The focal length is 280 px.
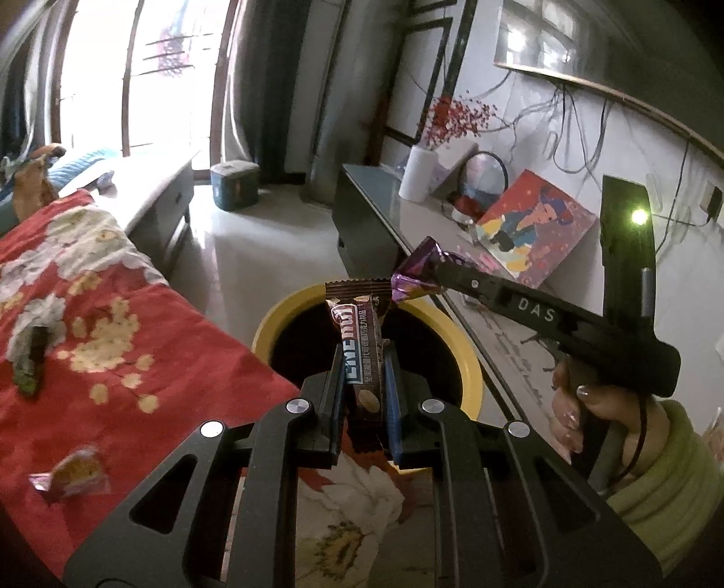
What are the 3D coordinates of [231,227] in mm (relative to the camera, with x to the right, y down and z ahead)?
(-722, -335, 1397)

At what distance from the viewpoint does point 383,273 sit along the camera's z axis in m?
0.84

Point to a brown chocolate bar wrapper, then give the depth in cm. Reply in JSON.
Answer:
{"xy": [359, 343], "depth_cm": 11.0}

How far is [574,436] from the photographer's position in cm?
11.6

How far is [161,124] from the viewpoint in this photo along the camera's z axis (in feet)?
4.79

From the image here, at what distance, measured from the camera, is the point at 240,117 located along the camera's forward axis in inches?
54.49

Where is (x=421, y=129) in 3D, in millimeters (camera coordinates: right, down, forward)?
(310, -823, 1255)

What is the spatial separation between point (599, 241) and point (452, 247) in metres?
0.43

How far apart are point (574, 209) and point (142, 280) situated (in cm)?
90.3

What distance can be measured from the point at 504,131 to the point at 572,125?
0.907ft

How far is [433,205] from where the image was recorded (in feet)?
3.16

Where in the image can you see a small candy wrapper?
(72, 472)

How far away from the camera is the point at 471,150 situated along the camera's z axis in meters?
0.93

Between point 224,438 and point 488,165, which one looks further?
point 488,165

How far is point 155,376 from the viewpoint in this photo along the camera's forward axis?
0.16 metres

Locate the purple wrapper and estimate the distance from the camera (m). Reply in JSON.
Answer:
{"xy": [414, 271], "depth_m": 0.217}

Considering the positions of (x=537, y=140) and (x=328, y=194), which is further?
(x=328, y=194)

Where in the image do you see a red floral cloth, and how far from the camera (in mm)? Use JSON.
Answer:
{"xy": [135, 353], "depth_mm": 170}

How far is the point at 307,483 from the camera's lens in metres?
0.14

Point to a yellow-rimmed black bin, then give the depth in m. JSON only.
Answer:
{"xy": [470, 380], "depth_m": 0.309}

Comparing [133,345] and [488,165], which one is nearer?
[133,345]

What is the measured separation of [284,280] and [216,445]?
1144mm

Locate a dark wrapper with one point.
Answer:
(31, 362)
